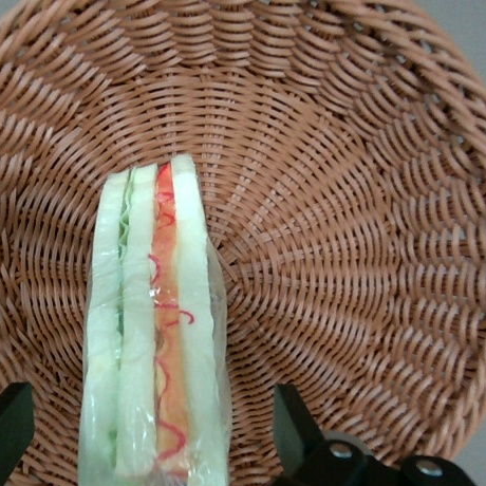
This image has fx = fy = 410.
Is a leftward sweep from the image centre the one that risks meeting the wrapped sandwich at (155,337)?
Answer:
Yes
Should someone behind the camera, looking the same way, grab the basket at (352,212) with their left or right hand to avoid reaching across their body?
Answer:
Right
